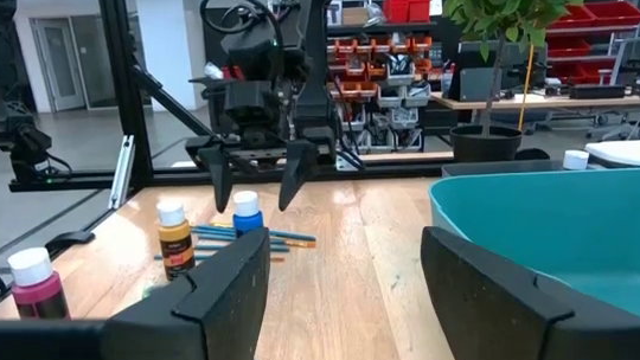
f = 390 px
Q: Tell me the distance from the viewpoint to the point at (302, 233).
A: Its depth is about 54.1 cm.
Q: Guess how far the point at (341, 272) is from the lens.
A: About 44.5 cm.
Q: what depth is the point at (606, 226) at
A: 38.3 cm from the camera.
